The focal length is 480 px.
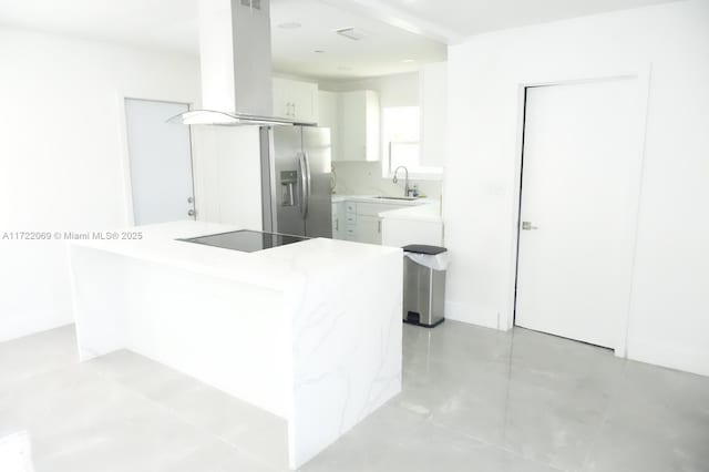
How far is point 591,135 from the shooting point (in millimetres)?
3525

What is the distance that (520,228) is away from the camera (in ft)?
13.0

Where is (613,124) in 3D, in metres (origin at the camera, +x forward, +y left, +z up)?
(3.41, -1.84, 0.79)

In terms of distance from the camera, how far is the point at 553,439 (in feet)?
8.13

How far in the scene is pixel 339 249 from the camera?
2.82m

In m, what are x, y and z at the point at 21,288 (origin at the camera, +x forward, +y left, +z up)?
(4.00, 2.77, -0.44)

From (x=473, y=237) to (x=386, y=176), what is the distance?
2780mm

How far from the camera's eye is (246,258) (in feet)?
8.62

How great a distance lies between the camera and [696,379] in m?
3.13

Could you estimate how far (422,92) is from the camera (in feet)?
14.0

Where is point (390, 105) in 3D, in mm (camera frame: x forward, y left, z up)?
(6480, -486, 1756)

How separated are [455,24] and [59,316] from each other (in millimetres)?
4101

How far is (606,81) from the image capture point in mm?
3404

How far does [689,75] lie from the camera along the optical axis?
3029 mm

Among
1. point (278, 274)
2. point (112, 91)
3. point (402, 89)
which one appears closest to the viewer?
point (278, 274)

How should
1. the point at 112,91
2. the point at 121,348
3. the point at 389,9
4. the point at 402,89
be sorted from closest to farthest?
1. the point at 389,9
2. the point at 121,348
3. the point at 112,91
4. the point at 402,89

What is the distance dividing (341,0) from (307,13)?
77 cm

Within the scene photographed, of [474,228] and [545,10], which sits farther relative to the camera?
[474,228]

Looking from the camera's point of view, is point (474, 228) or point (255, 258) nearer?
point (255, 258)

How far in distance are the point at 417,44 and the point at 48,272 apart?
3883 millimetres

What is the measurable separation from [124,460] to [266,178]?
3228 mm

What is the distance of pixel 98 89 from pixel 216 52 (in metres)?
1.95

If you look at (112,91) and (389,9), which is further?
(112,91)
